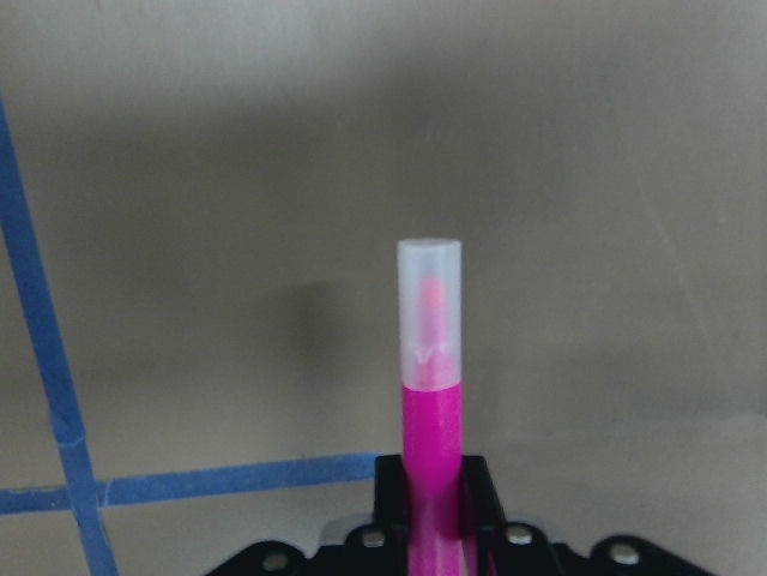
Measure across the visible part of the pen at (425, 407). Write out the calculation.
Physical size ≈ 1.5 cm
Edge pixels: (403, 407), (460, 407)
Size in the image = 460 - 403 = 57 px
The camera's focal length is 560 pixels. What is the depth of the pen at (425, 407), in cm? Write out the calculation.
Distance = focal length * physical size / size in the image = 560 * 1.5 / 57 = 14.7 cm
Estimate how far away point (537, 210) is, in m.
0.171
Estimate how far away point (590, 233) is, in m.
0.172
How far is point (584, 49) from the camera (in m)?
0.163
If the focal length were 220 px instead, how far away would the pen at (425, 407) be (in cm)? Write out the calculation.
Distance = focal length * physical size / size in the image = 220 * 1.5 / 57 = 5.8 cm
